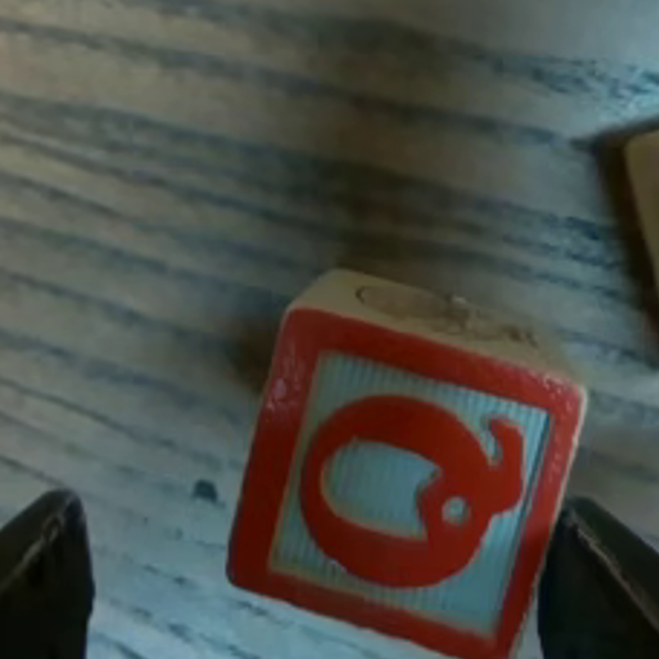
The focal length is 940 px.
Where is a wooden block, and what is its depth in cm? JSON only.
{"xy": [417, 426], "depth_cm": 8.7}
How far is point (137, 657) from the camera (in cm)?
12.5
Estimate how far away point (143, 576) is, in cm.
12.5
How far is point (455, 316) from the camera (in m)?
0.103
